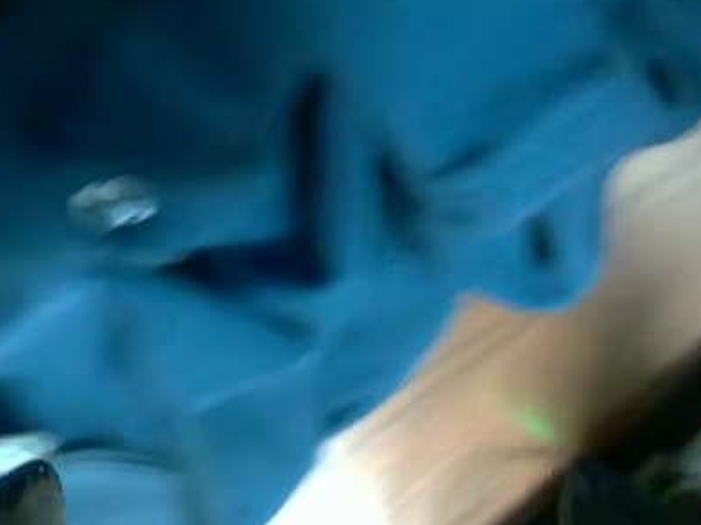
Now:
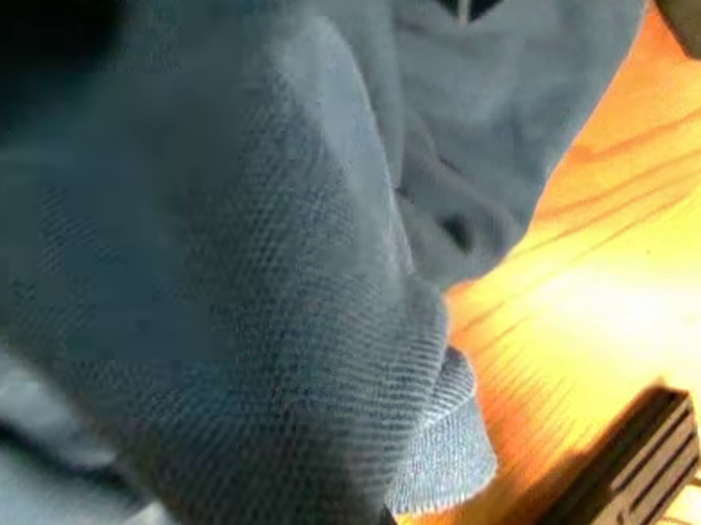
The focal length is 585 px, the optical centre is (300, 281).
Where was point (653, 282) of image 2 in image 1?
out of view
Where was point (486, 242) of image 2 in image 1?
[693, 97]
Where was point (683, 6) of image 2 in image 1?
out of view
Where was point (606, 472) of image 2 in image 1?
out of view
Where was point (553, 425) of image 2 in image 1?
[692, 307]
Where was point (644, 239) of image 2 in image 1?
out of view
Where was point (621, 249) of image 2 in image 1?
out of view
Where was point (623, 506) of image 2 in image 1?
out of view
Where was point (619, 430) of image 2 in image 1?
out of view
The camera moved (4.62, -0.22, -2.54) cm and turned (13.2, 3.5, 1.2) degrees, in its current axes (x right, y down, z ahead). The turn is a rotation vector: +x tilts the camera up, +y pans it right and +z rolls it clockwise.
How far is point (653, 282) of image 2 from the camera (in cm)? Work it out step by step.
Same point in image 1: out of view, so can't triangulate
Depth ≈ 38.6 cm
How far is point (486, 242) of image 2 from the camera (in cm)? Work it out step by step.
Same point in image 1: (693, 97)
Lens distortion: small
With the camera's turn undone = (693, 97) rotated by (-13.2, -3.5, -1.2) degrees = (625, 234)
Shift in x = 625 - 486 = 139 px
Pixels from centre = 625 - 300 = 325 px
Depth = (focal length * move right - pixels from centre * move ahead) / shift = (585 * 4.62 - 325 * (-2.54)) / 139 = (2702.7 - (-825.5)) / 139 = 3528.2 / 139 = 25.4 cm
